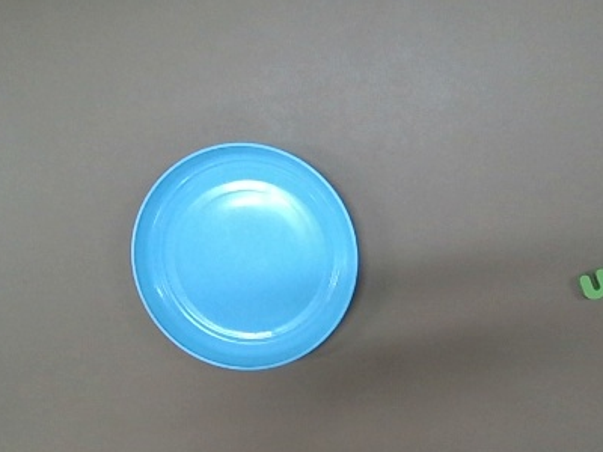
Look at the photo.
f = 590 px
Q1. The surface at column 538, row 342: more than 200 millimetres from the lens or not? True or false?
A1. true

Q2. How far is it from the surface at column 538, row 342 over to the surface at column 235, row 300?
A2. about 274 millimetres

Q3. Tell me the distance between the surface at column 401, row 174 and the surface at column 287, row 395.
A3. about 229 millimetres

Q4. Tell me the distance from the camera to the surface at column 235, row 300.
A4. about 531 millimetres

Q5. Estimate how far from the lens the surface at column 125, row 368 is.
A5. about 558 millimetres

